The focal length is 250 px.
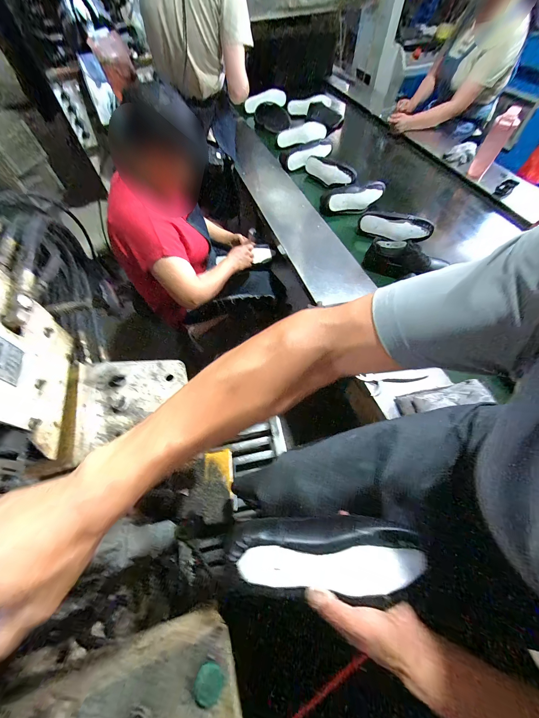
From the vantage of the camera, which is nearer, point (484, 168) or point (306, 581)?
point (306, 581)

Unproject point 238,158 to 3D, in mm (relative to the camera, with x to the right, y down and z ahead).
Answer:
(-157, -999, 1263)

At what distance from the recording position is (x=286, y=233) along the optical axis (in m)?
1.17

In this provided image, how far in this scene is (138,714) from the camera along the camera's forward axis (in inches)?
13.97

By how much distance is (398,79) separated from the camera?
1646 mm

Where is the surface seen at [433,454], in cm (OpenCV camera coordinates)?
(30.4, 17.7, 46.8)

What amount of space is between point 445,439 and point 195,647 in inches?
21.56

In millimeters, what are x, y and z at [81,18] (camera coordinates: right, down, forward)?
(-1015, -1839, 1367)

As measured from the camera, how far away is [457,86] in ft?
5.44

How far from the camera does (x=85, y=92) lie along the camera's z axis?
149.4 cm

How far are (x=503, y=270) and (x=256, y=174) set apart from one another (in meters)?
1.44

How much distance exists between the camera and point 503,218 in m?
1.16

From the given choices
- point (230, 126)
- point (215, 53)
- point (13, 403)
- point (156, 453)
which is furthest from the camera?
point (230, 126)

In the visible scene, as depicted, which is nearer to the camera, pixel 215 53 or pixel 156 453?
pixel 156 453

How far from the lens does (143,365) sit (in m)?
0.63

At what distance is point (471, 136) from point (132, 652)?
3.02m

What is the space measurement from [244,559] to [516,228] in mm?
1666

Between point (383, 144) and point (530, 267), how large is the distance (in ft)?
6.16

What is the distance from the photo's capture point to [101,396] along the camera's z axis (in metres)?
0.56

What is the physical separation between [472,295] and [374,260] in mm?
818

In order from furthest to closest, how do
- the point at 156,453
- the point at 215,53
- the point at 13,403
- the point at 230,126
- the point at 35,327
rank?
1. the point at 230,126
2. the point at 215,53
3. the point at 35,327
4. the point at 13,403
5. the point at 156,453

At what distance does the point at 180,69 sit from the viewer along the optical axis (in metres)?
1.04

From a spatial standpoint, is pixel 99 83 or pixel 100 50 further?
pixel 99 83
